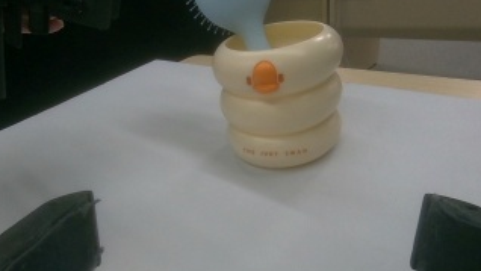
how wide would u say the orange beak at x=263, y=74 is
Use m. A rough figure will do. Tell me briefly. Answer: Edge to edge, the orange beak at x=263, y=74 spans 0.02 meters.
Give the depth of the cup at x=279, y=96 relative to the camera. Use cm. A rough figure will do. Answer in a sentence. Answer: In this image, the depth of the cup at x=279, y=96 is roughly 24 centimeters.
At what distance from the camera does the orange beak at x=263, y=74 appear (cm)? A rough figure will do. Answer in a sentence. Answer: The distance between the lens and the orange beak at x=263, y=74 is 23 centimeters.
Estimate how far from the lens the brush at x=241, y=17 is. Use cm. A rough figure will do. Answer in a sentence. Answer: The camera is separated from the brush at x=241, y=17 by 25 centimeters.
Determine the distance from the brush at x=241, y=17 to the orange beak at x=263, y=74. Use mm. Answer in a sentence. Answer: The real-world distance between the brush at x=241, y=17 and the orange beak at x=263, y=74 is approximately 61 millimeters.
